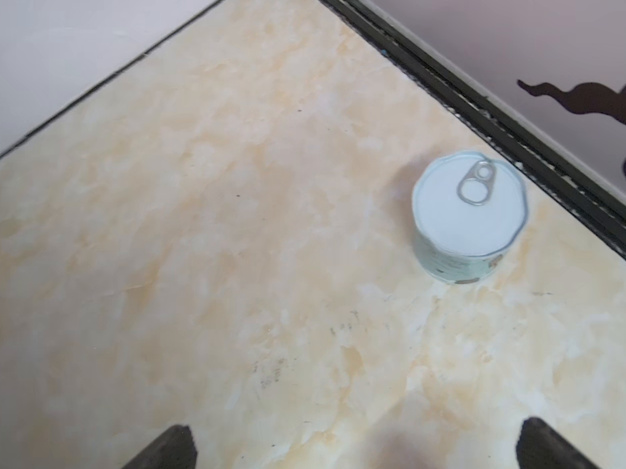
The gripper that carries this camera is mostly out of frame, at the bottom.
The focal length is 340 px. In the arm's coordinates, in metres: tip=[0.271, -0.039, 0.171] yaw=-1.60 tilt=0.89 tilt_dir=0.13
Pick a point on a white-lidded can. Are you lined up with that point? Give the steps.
White-lidded can: at (469, 196)
Spot straight below the gripper: (395, 414)
Error right in the picture ≈ 0.061 m
Error up in the picture ≈ 0.127 m
Picture right, in the arm's axes = (cos(yaw), sin(yaw)) = (cos(-1.60), sin(-1.60)) = (-0.029, -1.000)
Picture up, in the arm's axes = (-sin(yaw), cos(yaw)) = (1.000, -0.029)
Move = error right × picture right + error up × picture up = 0.061 × (-0.029, -1.000) + 0.127 × (1.000, -0.029) = (0.125, -0.065) m
New position = tip + move = (0.271, -0.039) + (0.125, -0.065) = (0.396, -0.104) m
Length of the move = √(0.125² + (-0.065)²) = 0.141 m
Lined up (within 0.02 m)? 0.141 ≥ 0.02, so no
